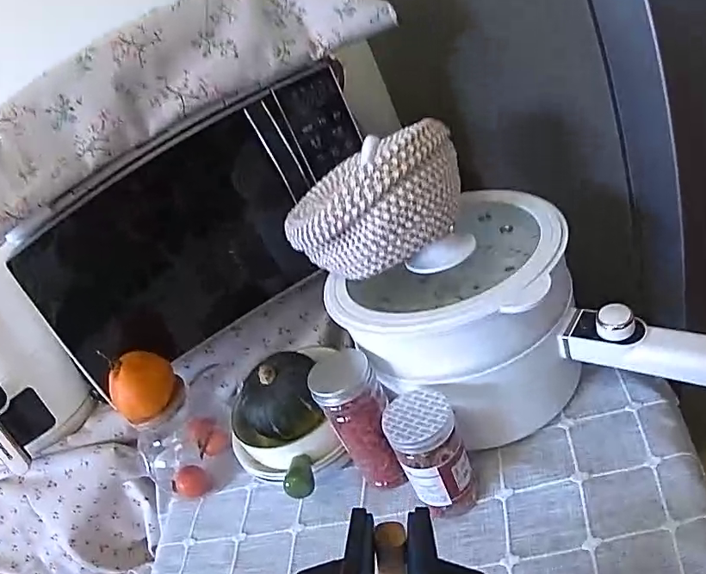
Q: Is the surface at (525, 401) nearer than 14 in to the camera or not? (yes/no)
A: no
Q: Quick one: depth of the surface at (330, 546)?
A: approx. 48.3 cm
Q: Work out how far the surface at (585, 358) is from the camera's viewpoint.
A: approx. 44.5 cm
